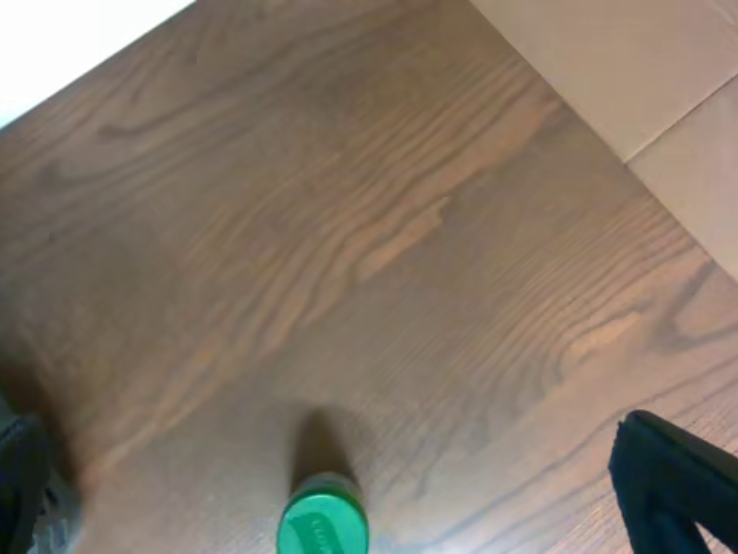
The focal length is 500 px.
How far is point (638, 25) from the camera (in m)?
0.382
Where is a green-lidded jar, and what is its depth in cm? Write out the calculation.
Location: (325, 522)
Edges: (283, 513), (363, 513)
Span in pixels = 363 - 283 = 80 px
Physical span: about 5.7 cm
Depth = focal length * physical span / span in pixels = 500 * 5.7 / 80 = 35.6 cm
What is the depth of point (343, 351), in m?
0.458
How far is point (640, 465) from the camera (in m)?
0.088
